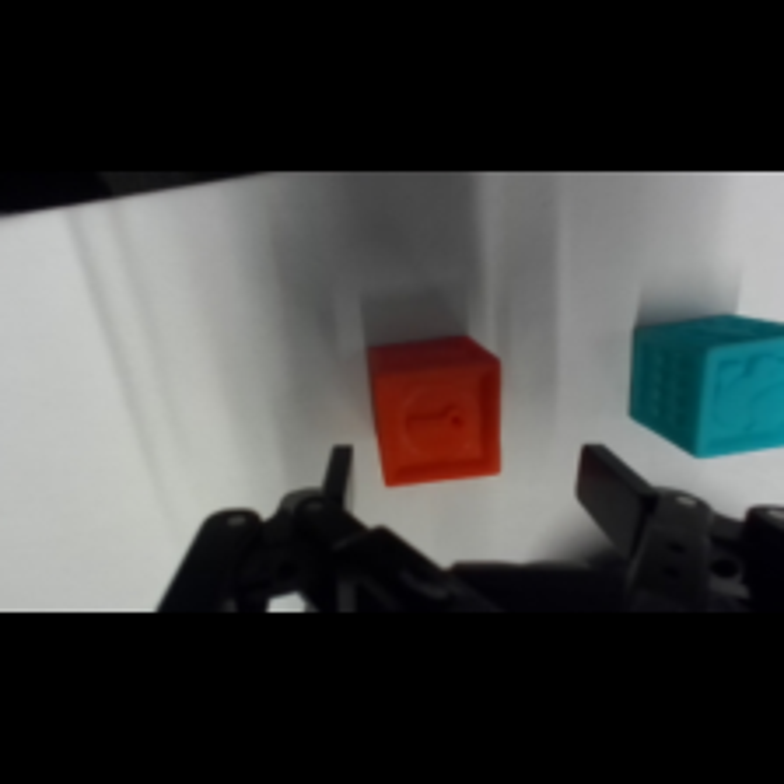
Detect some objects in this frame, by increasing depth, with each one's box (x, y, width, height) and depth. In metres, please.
red cube block: [368, 336, 132, 150], 0.190 m
teal cube block: [630, 315, 154, 143], 0.195 m

